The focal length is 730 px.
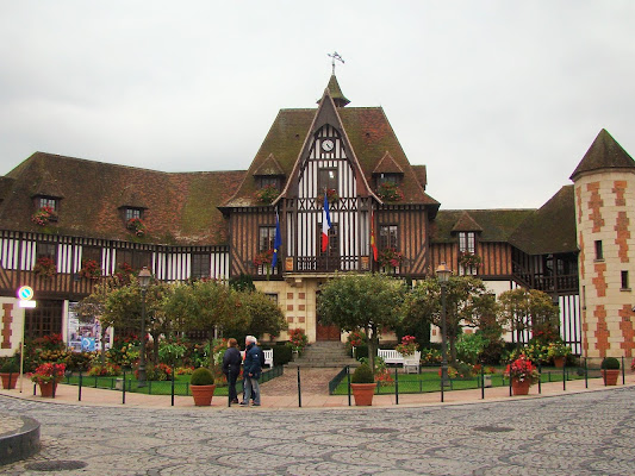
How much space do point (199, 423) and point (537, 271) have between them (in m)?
24.2

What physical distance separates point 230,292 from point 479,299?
8688mm

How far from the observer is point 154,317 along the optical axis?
27580 mm

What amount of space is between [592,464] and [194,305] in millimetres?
15926

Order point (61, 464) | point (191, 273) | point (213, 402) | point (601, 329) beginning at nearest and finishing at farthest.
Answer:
point (61, 464) → point (213, 402) → point (601, 329) → point (191, 273)

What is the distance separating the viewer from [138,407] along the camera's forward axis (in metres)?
17.9

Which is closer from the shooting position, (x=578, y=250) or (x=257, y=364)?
(x=257, y=364)

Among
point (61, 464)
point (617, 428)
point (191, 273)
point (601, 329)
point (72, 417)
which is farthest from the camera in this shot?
point (191, 273)

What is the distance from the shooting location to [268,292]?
34.7 m

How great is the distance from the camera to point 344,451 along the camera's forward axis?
10720 millimetres

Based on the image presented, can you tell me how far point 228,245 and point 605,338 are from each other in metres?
18.0

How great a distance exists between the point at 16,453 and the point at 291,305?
80.7 feet

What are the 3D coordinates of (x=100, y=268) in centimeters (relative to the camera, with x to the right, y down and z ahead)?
(-1024, 144, 3464)

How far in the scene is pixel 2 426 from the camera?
36.7 feet

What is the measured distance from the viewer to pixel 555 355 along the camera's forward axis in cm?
2962

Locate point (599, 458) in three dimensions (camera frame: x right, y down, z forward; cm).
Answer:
(389, 304, 994)

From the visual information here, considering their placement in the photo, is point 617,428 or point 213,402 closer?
point 617,428

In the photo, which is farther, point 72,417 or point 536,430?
point 72,417

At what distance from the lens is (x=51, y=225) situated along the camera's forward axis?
111 ft

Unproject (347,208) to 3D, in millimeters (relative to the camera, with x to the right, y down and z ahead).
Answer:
(1409, -1379, 34384)

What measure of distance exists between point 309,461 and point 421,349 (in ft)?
71.3

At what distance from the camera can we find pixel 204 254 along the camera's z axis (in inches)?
1444

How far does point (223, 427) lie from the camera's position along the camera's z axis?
13636 millimetres
